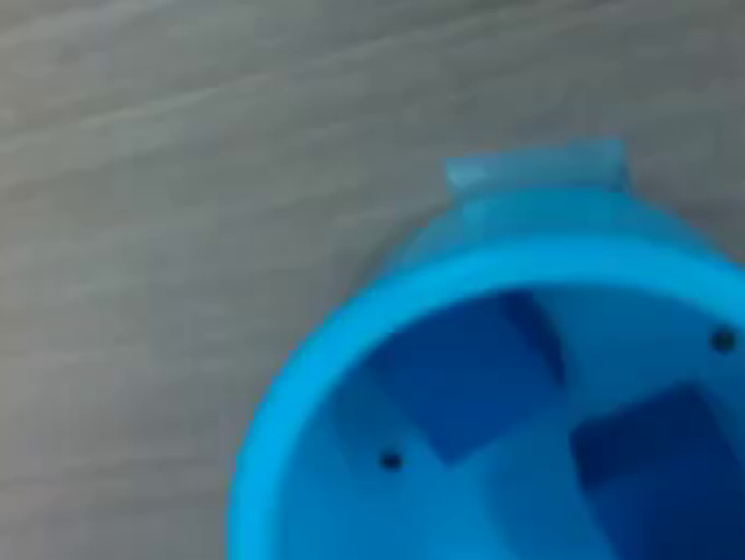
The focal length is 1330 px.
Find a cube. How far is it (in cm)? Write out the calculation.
Position in the image: (669, 497)
Edges: (600, 526), (740, 464)
Size in the image = √((740 - 600)² + (526 - 464)²) = 153 px
Real size ≈ 2.6 cm
Distance = focal length × real size / size in the image = 1330 × 2.6 / 153 = 22.6 cm
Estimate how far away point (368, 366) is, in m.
0.243
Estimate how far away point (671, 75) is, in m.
0.244
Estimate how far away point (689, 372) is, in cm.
24.9
